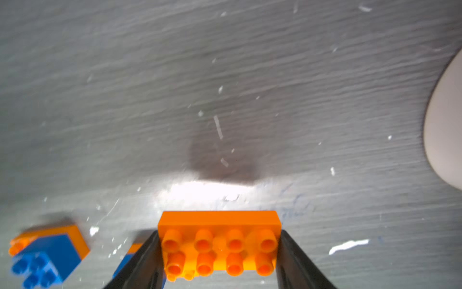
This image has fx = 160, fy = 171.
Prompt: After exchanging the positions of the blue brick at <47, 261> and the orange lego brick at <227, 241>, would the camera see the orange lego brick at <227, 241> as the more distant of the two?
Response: yes

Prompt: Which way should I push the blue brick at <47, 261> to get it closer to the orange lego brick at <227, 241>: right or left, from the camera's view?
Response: right

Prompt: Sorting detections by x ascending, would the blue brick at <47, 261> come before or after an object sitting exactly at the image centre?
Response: before

